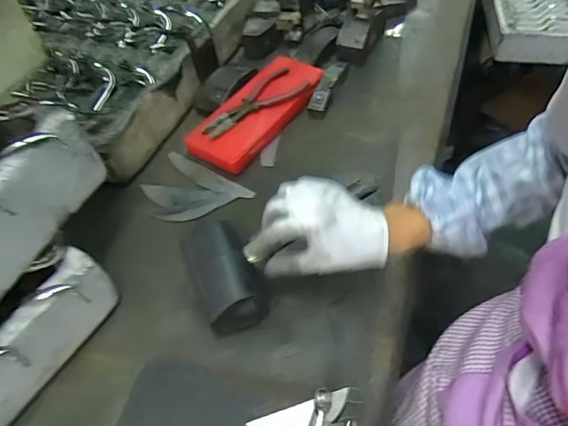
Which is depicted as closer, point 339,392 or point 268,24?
point 339,392

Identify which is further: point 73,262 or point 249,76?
point 249,76

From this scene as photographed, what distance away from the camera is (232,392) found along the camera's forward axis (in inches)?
17.13

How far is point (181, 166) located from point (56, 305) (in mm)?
282

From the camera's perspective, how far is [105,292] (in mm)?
467

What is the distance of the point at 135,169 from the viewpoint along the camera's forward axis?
2.075 ft

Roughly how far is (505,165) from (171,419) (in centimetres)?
42.4

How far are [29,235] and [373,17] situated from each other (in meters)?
0.671

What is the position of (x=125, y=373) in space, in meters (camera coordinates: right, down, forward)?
(-0.167, 0.170, 0.466)

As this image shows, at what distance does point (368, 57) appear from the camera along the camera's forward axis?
78.7 cm

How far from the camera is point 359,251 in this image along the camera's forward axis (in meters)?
0.400

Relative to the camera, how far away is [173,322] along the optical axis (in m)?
0.497

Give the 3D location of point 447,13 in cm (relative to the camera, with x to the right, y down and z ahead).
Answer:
(34.9, -42.6, 87.4)

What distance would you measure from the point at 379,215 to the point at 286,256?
0.103 metres

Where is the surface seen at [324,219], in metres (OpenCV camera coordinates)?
(0.038, 0.006, 0.390)

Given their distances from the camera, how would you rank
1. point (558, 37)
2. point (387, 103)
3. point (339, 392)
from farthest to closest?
point (558, 37)
point (387, 103)
point (339, 392)

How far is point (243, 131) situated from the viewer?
0.645 meters

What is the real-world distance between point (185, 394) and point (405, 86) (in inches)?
22.64

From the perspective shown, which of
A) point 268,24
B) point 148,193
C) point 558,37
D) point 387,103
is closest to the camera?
point 148,193

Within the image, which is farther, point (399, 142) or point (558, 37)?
point (558, 37)

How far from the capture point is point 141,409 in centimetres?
44.4

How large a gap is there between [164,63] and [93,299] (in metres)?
0.403

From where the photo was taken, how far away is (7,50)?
338mm
